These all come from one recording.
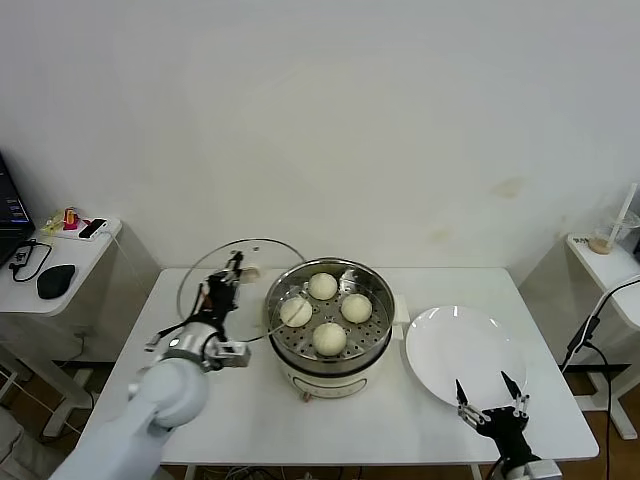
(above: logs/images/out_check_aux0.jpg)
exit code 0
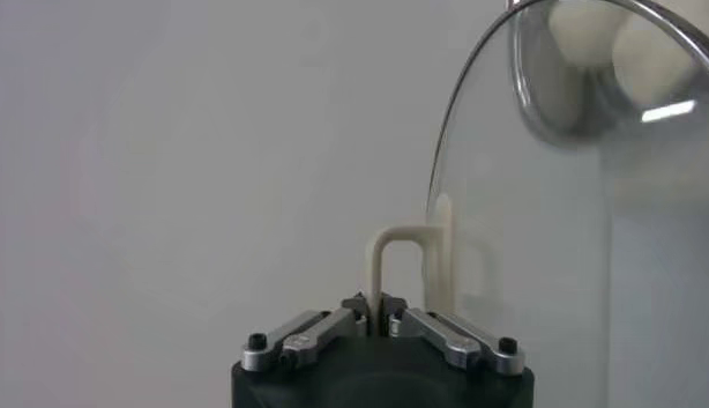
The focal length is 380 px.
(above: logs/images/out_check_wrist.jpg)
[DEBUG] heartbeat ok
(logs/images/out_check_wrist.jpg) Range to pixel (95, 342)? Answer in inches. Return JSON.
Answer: {"estimate_in": 20.8}
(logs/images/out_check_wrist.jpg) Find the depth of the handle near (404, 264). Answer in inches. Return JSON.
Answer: {"estimate_in": 20.6}
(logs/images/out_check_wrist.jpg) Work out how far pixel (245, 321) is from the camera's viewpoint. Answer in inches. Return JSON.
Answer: {"estimate_in": 20.7}
